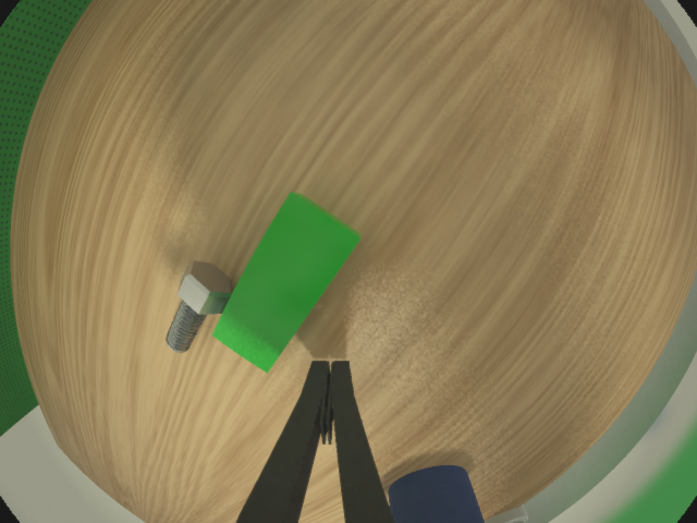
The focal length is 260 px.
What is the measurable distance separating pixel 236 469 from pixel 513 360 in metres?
0.24

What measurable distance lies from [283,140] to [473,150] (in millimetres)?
92

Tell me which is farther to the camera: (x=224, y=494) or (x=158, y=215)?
(x=224, y=494)

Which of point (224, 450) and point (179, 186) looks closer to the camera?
point (179, 186)

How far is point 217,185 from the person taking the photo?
0.387ft

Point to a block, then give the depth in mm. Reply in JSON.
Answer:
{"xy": [284, 280], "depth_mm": 106}

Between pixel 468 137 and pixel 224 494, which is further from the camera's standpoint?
pixel 224 494

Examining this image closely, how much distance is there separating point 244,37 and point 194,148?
0.231 ft

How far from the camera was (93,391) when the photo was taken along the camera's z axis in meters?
0.16

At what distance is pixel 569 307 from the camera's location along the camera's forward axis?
4.96 inches

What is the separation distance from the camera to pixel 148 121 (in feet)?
0.36

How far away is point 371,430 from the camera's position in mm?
147

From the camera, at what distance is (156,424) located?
6.33 inches

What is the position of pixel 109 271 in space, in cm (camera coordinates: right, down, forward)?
(-17.0, 0.7, 13.1)

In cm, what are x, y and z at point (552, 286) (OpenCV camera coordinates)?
(12.3, 1.5, 12.3)

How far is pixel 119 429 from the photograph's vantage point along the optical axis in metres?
0.17

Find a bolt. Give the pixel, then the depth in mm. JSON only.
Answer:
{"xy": [203, 296], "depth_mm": 104}

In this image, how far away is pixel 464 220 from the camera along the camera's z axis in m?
0.12

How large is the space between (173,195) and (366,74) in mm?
120
